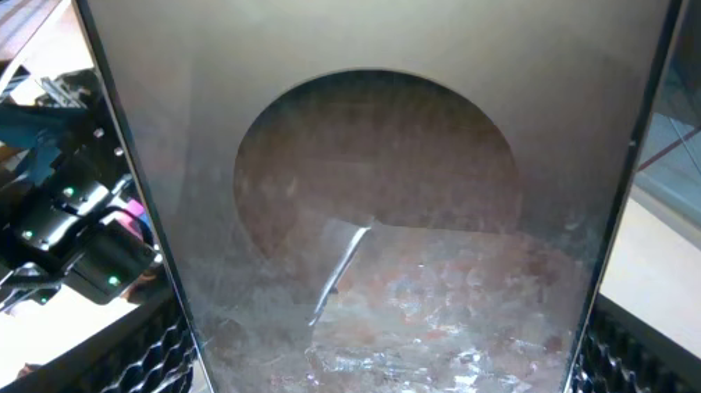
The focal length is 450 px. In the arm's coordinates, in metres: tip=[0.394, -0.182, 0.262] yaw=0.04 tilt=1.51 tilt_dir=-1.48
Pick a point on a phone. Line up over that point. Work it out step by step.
Phone: pixel (383, 111)
Going straight down, the gripper lands at: (342, 274)
Gap right in the picture ~ 0.029 m
Gap up in the picture ~ 0.002 m
Picture right, in the arm's axes = (cos(yaw), sin(yaw)) = (cos(0.04), sin(0.04)) = (0.999, 0.040)
Picture up, in the arm's axes = (-sin(yaw), cos(yaw)) = (-0.040, 0.999)
Move = gap right * picture right + gap up * picture up = 0.029 * (0.999, 0.040) + 0.002 * (-0.040, 0.999) = (0.029, 0.003) m
Target = tip + move = (0.394, -0.182) + (0.029, 0.003) = (0.423, -0.179) m
Length of the move = sqrt(0.029**2 + 0.003**2) = 0.029 m
Already lined up (within 0.02 m)? 0.029 >= 0.02, so no
